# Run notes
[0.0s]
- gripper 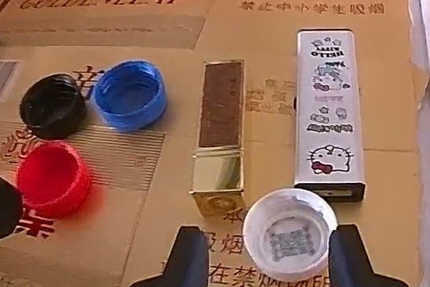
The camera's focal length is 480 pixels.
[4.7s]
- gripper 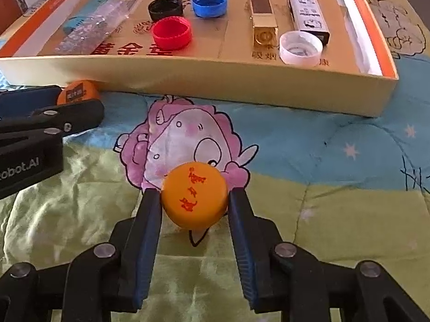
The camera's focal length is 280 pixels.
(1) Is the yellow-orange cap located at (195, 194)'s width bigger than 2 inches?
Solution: no
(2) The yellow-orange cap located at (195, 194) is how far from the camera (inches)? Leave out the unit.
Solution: 4.7
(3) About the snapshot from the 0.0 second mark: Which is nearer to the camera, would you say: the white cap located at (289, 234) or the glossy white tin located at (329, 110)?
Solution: white cap
